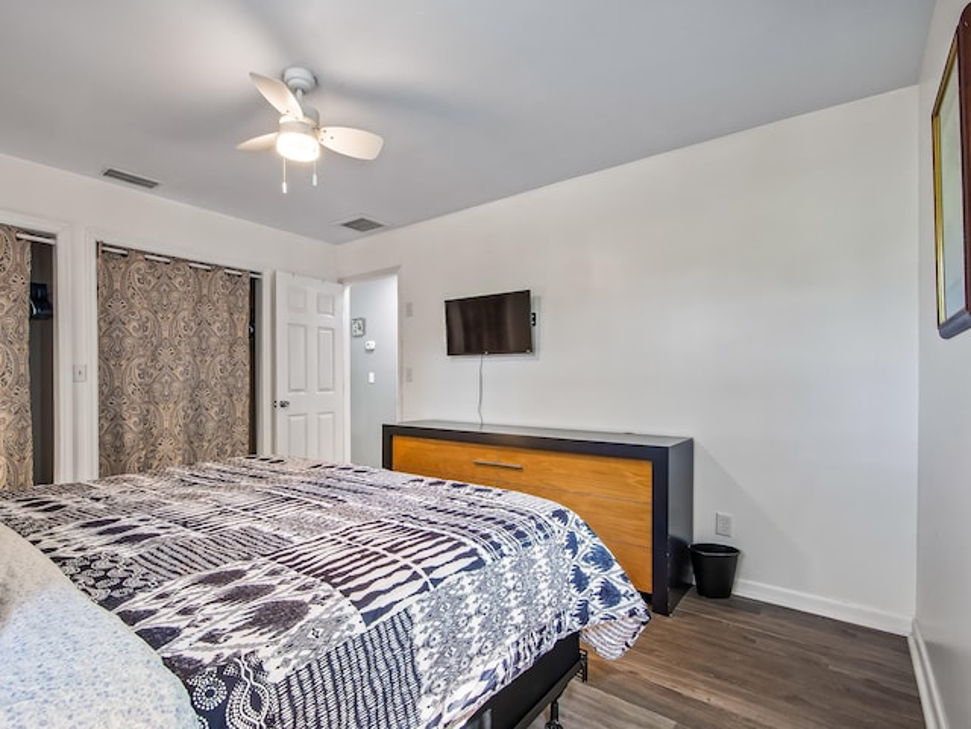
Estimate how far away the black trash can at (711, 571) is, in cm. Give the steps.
Edge pixels: (714, 543), (715, 599)
True size ≈ 28.9 cm
Apparent size = √((715 - 714)² + (599 - 543)²) = 56 px
Focal length ≈ 510 px
Distance from the camera = focal length × true size / apparent size = 510 × 28.9 / 56 = 263.2 cm
